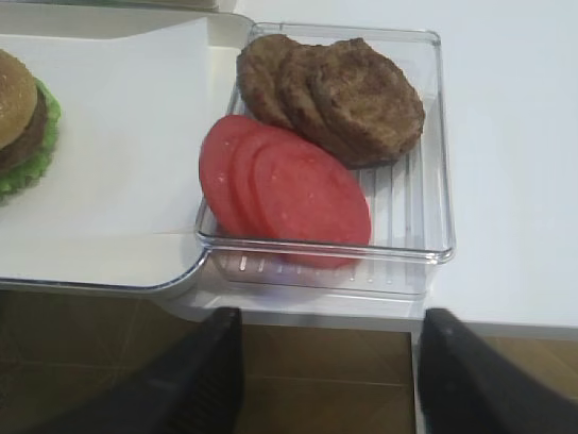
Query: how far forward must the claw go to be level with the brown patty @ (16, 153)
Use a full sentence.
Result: The approach depth from the fingertips to the brown patty @ (16, 153) is about 20.8 centimeters.
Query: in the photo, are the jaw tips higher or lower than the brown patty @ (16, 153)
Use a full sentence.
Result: The jaw tips are lower in the photo.
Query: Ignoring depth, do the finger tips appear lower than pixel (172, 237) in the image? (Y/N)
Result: Y.
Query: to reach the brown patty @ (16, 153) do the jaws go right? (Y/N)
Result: N
